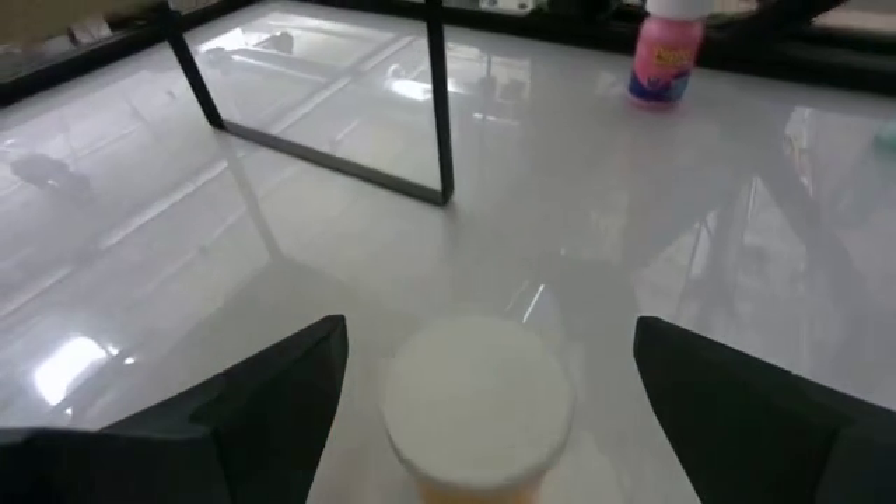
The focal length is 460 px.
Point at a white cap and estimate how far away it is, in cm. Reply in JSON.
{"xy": [476, 399], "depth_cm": 10.5}
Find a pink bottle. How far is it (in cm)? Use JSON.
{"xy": [665, 56], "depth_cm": 28.8}
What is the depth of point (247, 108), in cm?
34.4
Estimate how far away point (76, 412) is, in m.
0.178
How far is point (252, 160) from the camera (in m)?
0.294
